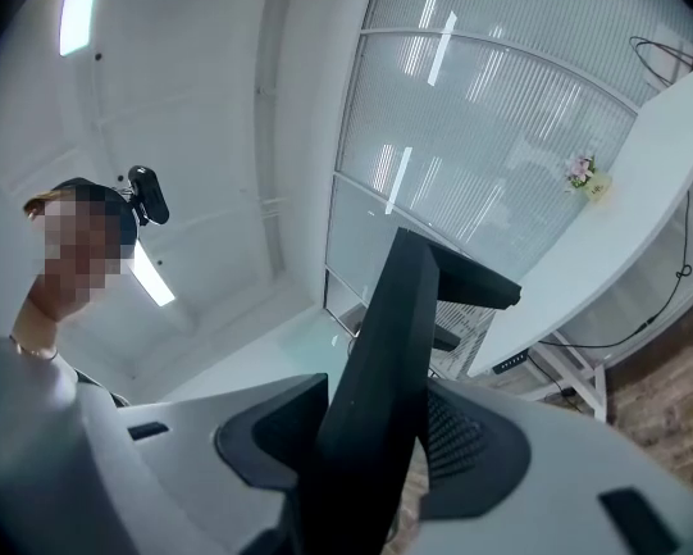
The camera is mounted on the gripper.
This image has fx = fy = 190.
Operator: Compare pixel (x=347, y=127) with pixel (x=533, y=244): which one is closer to the camera?
(1) pixel (x=347, y=127) (2) pixel (x=533, y=244)
Robot: 2
Operator: What's the range from the camera to pixel (x=341, y=290)?
(1) 2.6 metres (2) 0.9 metres (3) 1.6 metres (4) 4.2 metres
Robot: 1
Operator: Check which of pixel (x=201, y=341) and pixel (x=465, y=142) is farther from the camera.
(1) pixel (x=465, y=142) (2) pixel (x=201, y=341)
Robot: 2
Operator: What distance is pixel (x=293, y=341) from the camera at?
(1) 2.6 metres (2) 5.1 metres
Robot: 1
Operator: How far away does pixel (x=438, y=236) sit from the point where this was shot?
(1) 0.5 metres (2) 0.7 metres (3) 1.1 metres
Robot: 3
Operator: Give me the direct distance from pixel (x=465, y=142) to pixel (x=438, y=236).
(1) 1.0 metres (2) 0.5 metres
Robot: 2
